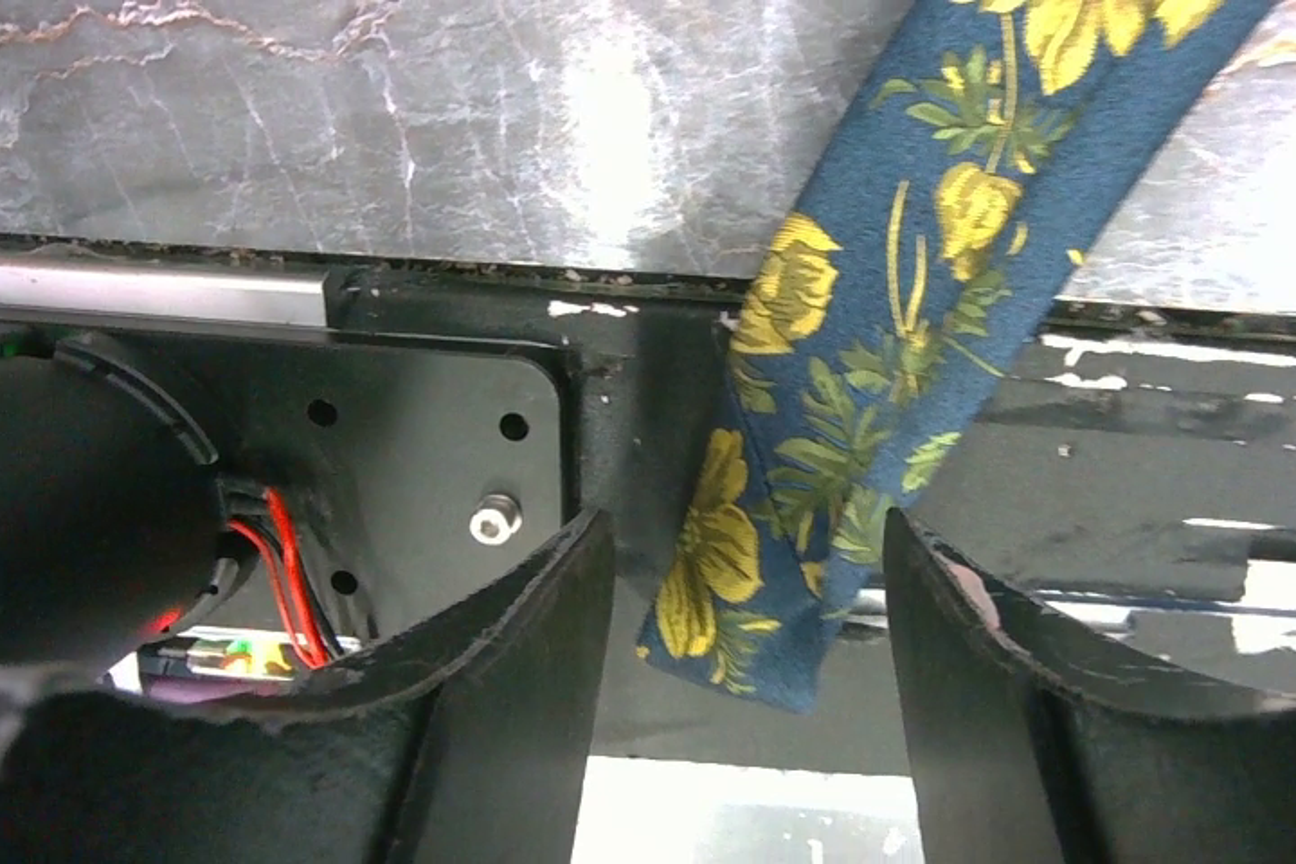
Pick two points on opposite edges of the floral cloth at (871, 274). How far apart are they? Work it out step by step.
Actual span ~ 4.9 cm
Endpoints: (786, 218), (1007, 363)
Apparent span = sqrt((1007 - 786)**2 + (363 - 218)**2) = 264 px
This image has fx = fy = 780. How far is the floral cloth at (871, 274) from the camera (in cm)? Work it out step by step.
Depth = focal length * actual span / apparent span = 780 * 4.9 / 264 = 14.5 cm
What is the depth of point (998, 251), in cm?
14.0
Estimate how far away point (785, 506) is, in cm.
15.3
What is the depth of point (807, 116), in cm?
14.7
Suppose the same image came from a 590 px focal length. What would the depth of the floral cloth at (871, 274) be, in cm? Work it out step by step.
Depth = focal length * actual span / apparent span = 590 * 4.9 / 264 = 11.0 cm
